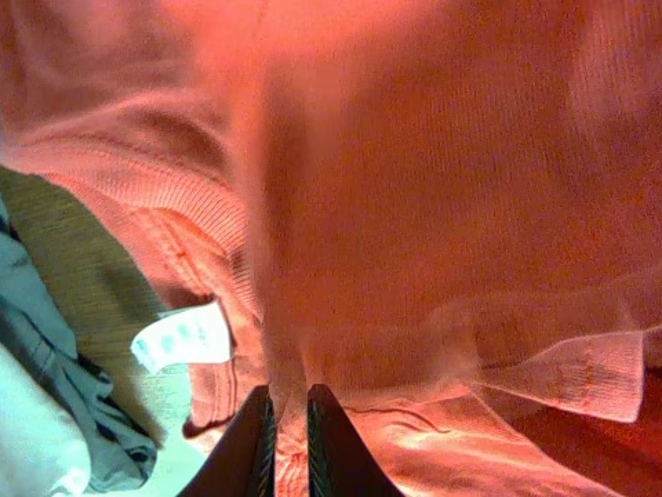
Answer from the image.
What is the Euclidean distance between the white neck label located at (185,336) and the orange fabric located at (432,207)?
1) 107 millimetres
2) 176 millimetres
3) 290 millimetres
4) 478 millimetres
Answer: 1
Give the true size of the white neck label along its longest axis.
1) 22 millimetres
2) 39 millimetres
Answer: 2
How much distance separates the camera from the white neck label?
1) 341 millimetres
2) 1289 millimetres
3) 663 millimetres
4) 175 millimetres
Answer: 4
